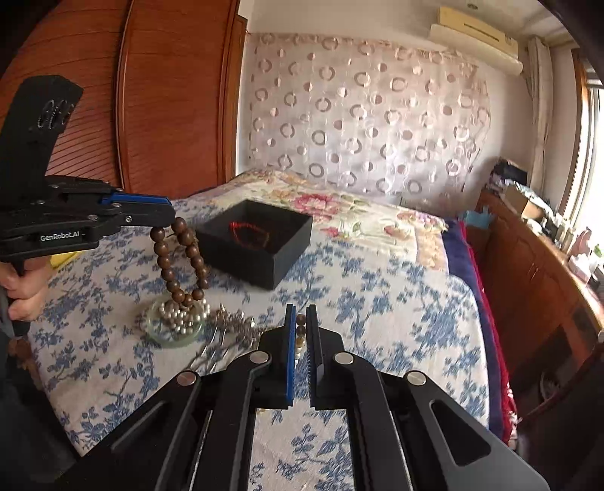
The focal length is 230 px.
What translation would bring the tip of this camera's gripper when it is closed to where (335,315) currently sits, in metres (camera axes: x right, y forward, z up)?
(0.040, 0.146, -0.037)

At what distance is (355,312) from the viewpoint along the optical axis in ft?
0.92

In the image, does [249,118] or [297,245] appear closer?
[297,245]

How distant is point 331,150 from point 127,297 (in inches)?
82.64

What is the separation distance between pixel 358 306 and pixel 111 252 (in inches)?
16.91

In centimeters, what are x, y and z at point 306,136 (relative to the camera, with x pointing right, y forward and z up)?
(5.0, 200.8, 112.5)

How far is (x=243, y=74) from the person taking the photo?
180.8 cm

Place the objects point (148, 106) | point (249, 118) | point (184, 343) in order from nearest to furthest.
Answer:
1. point (184, 343)
2. point (148, 106)
3. point (249, 118)

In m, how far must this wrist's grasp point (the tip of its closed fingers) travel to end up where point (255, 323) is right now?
0.14

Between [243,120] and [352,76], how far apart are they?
119.3 centimetres

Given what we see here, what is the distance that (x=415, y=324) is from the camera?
266 millimetres

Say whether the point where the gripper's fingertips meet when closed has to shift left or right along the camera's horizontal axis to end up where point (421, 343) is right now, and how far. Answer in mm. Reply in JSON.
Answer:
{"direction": "right", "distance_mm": 145}

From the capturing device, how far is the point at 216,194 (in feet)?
3.65

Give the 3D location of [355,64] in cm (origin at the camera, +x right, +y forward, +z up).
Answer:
(47.8, 148.5, 165.7)

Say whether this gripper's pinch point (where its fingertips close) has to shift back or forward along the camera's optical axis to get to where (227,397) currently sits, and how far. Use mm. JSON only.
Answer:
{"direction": "back", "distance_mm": 70}

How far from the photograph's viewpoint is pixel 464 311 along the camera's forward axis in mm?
286

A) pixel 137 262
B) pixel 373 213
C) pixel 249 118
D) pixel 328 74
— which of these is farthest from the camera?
pixel 249 118

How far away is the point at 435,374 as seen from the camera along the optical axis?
0.670 ft

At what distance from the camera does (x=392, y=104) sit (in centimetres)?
158.3

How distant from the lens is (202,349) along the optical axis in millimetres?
216

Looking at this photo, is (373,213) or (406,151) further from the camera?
(406,151)

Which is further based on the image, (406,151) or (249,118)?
(249,118)

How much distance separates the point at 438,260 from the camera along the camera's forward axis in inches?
36.64

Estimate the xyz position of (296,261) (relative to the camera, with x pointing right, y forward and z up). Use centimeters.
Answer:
(-0.6, 35.5, -1.0)

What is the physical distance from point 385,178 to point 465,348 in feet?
6.57

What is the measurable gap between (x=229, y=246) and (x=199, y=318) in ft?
0.32

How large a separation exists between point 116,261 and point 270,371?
38.5 centimetres
